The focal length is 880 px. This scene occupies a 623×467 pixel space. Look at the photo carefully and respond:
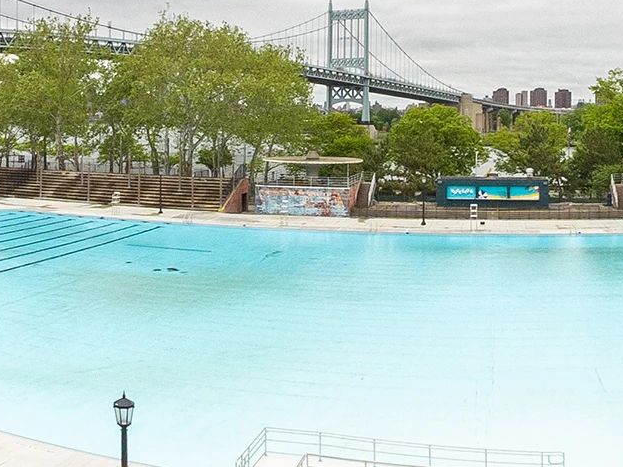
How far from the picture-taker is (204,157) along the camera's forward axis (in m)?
74.0

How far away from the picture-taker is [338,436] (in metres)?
15.1

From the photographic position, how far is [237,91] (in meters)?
51.8

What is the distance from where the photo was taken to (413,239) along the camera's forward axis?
4101 cm

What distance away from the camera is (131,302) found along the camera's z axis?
1128 inches

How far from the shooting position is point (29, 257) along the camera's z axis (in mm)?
38008

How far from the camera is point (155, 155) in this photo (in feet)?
192

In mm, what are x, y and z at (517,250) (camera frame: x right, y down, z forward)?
(9067, 695, 37344)

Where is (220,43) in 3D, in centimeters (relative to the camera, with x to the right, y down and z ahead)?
(-501, -1158, 5424)

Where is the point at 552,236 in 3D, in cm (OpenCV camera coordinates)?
(1155, 12, 4050)

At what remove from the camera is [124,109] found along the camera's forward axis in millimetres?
59658

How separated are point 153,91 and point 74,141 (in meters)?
13.8

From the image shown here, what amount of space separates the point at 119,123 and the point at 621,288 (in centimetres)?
4005

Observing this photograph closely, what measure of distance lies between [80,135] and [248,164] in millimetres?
11789

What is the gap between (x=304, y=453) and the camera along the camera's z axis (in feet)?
48.5

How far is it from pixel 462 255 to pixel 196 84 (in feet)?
71.9

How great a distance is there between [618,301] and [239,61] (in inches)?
1303
